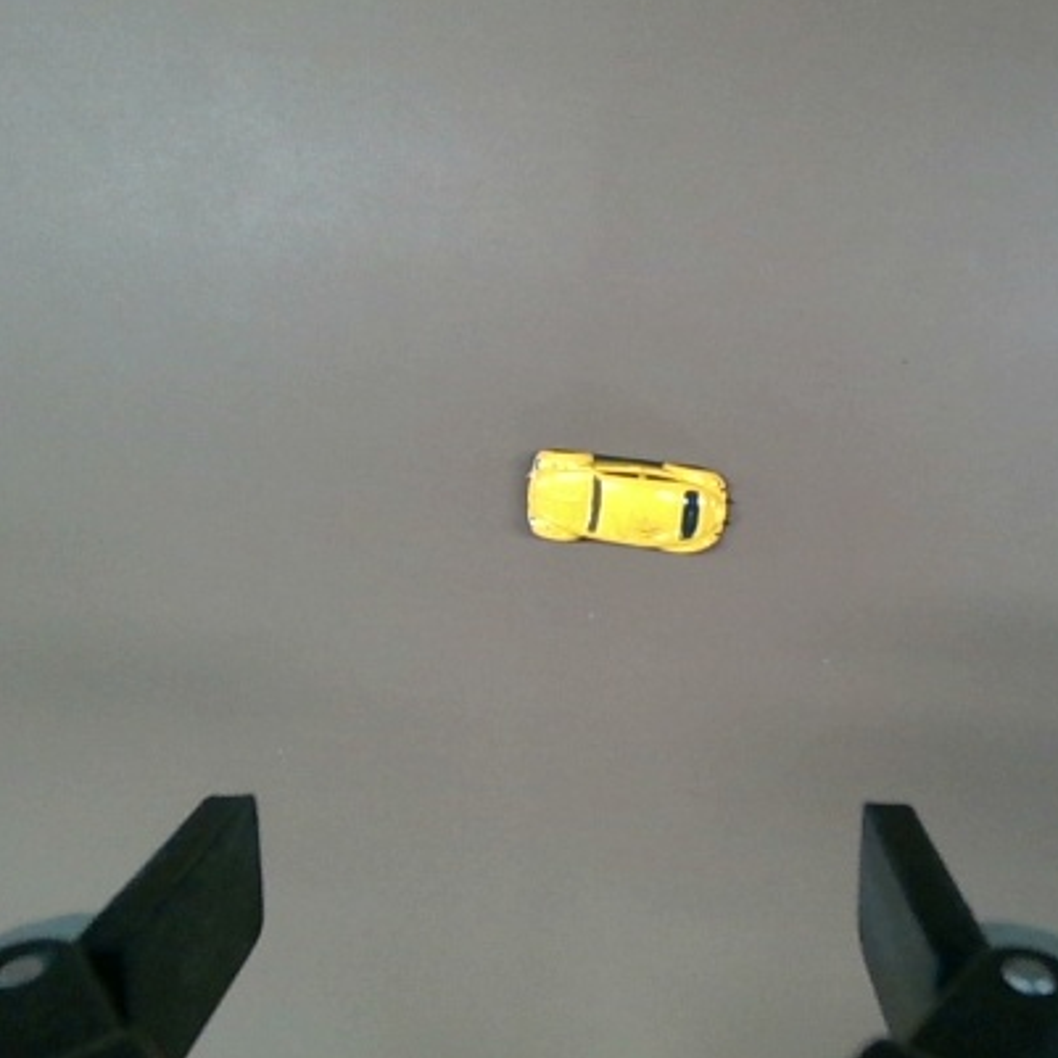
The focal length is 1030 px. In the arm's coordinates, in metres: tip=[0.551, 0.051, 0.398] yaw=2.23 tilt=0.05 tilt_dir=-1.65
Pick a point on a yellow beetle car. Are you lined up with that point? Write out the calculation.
Yellow beetle car: pixel (668, 507)
Spot straight below the gripper: (637, 511)
Gap right in the picture ≈ 0.017 m
Gap up in the picture ≈ 0.002 m
Picture right, in the arm's axes = (cos(yaw), sin(yaw)) = (cos(2.23), sin(2.23)) = (-0.612, 0.790)
Picture up, in the arm's axes = (-sin(yaw), cos(yaw)) = (-0.790, -0.612)
Move = gap right · picture right + gap up · picture up = 0.017 · (-0.612, 0.790) + 0.002 · (-0.790, -0.612) = (-0.012, 0.012) m
New position = tip + move = (0.551, 0.051) + (-0.012, 0.012) = (0.539, 0.063) m
Length of the move = √((-0.012)² + 0.012²) = 0.017 m
Lined up (within 0.02 m)? 0.017 < 0.02, so yes
